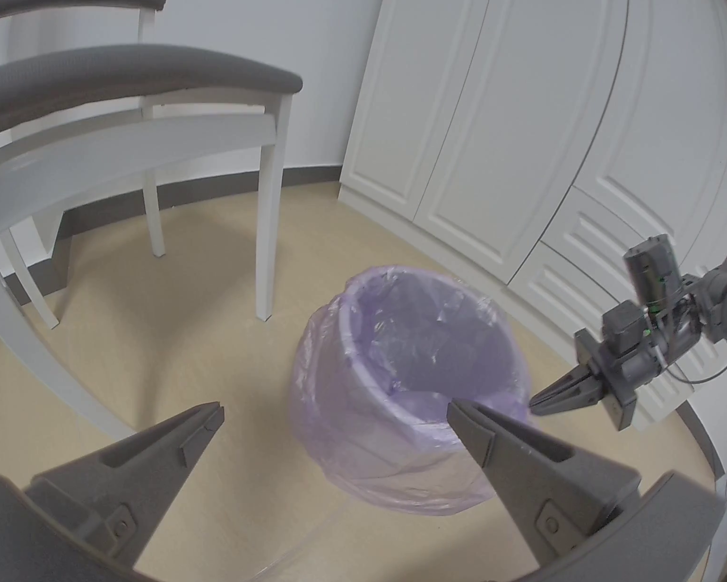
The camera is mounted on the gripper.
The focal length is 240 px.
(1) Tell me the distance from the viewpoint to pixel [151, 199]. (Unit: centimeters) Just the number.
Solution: 41.7
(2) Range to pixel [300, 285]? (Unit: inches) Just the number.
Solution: 23.7
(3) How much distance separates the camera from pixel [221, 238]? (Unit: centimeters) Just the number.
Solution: 64.6
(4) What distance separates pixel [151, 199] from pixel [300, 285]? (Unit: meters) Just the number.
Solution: 0.427
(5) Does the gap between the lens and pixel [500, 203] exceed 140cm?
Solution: no
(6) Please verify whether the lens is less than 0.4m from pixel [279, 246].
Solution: no
